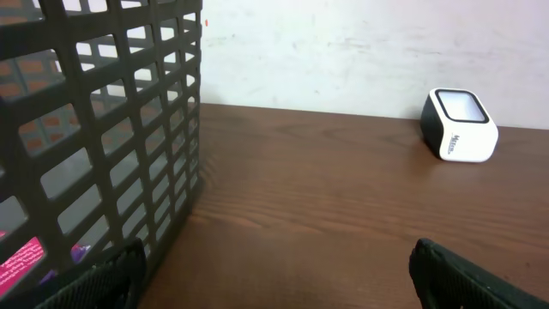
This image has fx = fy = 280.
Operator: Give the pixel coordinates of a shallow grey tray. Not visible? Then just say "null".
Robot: null
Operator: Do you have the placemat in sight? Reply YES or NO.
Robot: NO
